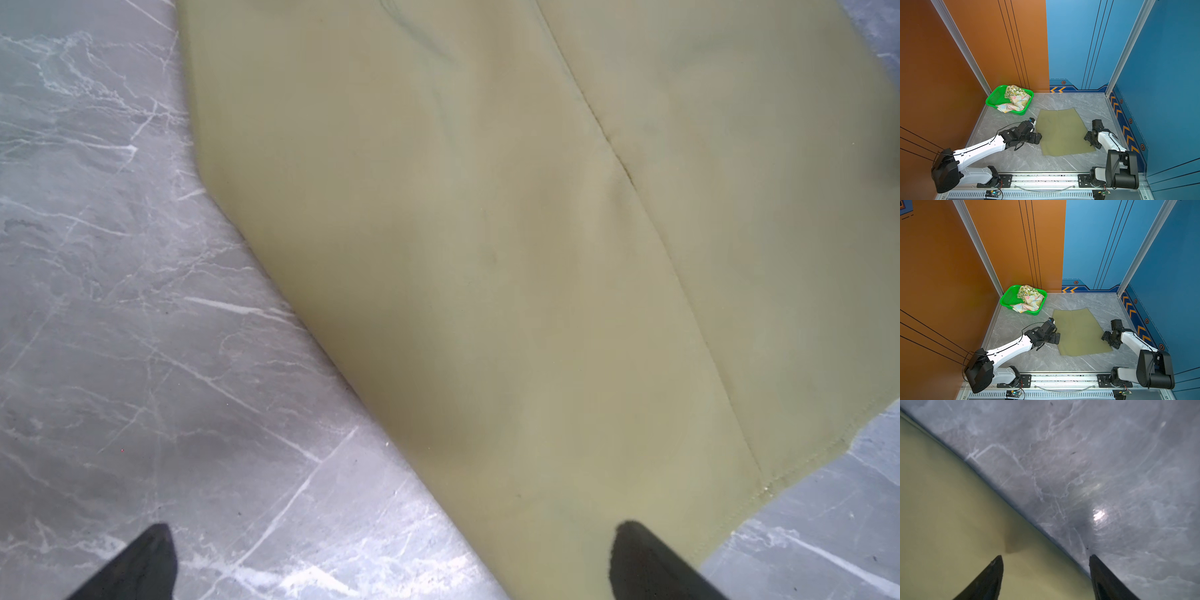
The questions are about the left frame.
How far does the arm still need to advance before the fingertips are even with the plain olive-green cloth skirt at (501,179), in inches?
Roughly 5.8 in.
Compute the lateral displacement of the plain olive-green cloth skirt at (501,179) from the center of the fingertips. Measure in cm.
5.1 cm to the right.
